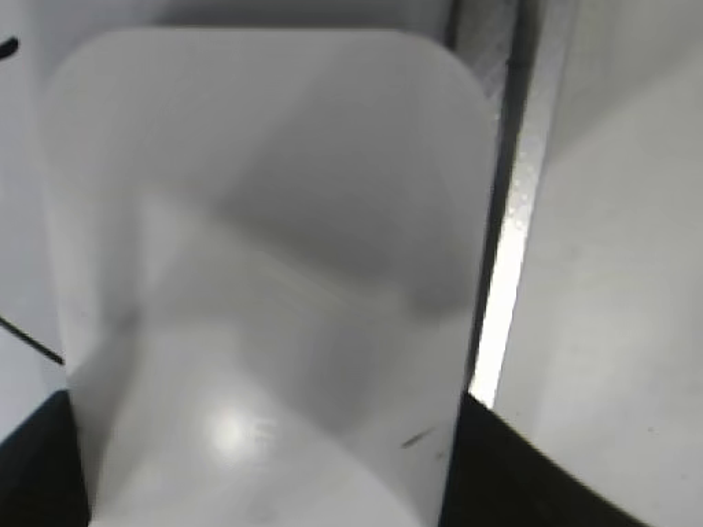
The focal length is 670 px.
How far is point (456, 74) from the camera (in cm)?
8.4
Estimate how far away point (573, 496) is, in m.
0.083
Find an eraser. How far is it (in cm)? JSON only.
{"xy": [261, 332], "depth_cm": 9.5}
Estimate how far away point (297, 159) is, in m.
0.087
